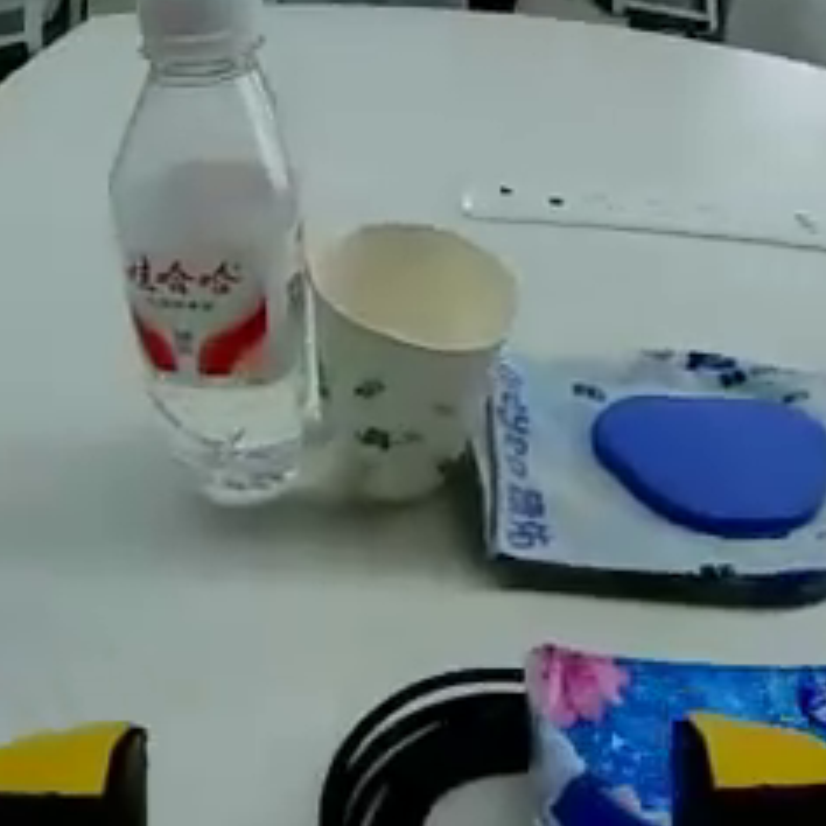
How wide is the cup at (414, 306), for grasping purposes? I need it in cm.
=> 5.2
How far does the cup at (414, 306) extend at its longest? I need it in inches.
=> 3.7
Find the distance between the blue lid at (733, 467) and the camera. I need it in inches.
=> 10.6
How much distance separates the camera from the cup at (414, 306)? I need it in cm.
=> 25.1
